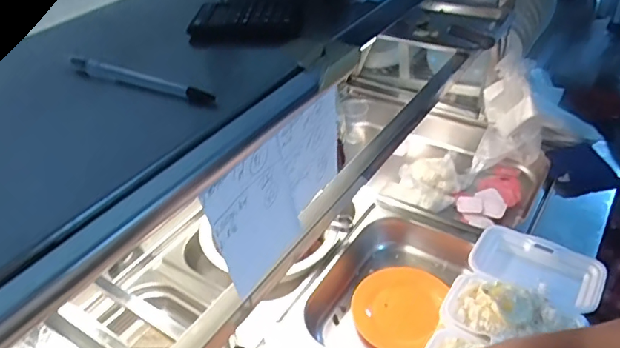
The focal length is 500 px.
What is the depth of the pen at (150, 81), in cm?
36.9
